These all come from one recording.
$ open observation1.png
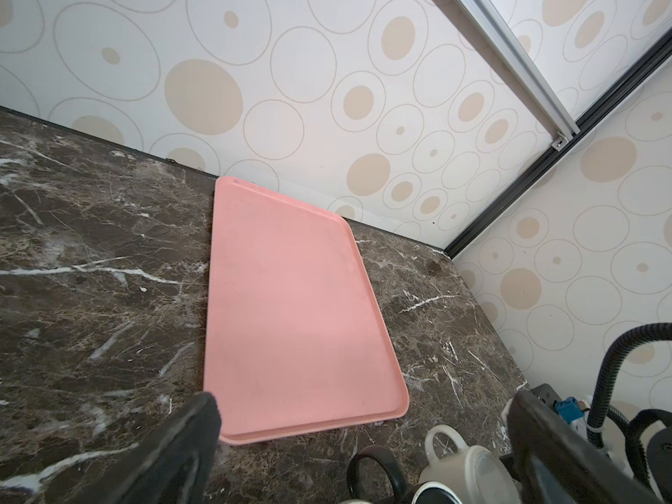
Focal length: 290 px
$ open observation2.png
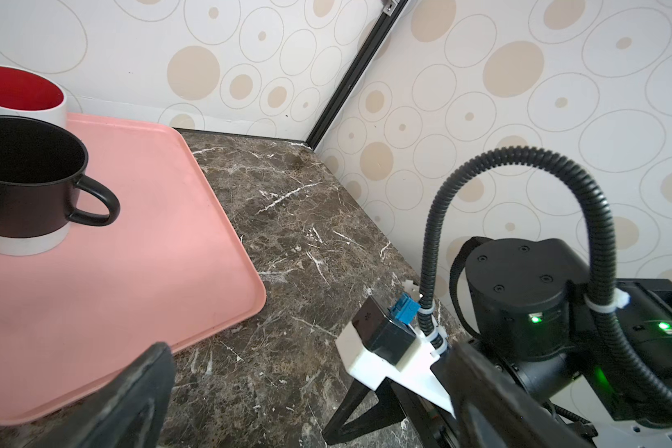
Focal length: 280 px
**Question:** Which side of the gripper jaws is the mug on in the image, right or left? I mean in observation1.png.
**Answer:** right

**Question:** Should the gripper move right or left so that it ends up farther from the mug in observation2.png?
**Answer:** right

